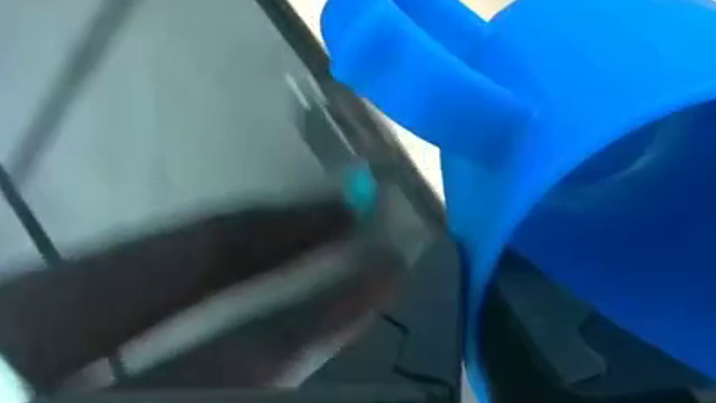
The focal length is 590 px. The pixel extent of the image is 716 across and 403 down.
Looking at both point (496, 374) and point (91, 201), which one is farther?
point (91, 201)

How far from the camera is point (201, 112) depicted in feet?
5.194

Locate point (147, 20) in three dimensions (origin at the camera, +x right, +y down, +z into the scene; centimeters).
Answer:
(-52.9, -46.1, 153.2)

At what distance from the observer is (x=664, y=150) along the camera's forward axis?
15.2cm

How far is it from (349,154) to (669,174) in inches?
9.38

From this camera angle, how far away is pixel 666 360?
0.205 ft

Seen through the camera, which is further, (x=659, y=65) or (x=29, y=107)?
(x=29, y=107)

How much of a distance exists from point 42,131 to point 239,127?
2.807 feet

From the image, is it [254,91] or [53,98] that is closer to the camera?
[254,91]

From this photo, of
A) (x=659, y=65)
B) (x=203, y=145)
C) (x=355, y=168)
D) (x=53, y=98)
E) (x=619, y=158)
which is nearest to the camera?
(x=659, y=65)

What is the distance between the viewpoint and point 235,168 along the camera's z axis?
1555mm

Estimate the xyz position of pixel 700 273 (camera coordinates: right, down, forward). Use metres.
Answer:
(0.085, 0.018, 0.139)

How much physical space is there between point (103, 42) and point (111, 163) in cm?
38.0

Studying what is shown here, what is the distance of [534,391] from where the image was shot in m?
0.073

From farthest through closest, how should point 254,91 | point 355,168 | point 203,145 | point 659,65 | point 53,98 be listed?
point 53,98 → point 203,145 → point 254,91 → point 355,168 → point 659,65

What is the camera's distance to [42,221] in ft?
6.804

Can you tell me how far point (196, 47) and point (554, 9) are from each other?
1.513 metres

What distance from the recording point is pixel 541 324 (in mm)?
73

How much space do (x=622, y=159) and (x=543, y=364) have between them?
0.107 m

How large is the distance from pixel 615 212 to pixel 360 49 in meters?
0.099

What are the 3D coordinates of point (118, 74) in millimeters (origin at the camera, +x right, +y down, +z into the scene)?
(-670, -360, 1724)

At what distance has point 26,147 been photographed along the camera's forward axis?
204.3 centimetres

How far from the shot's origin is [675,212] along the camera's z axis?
149mm
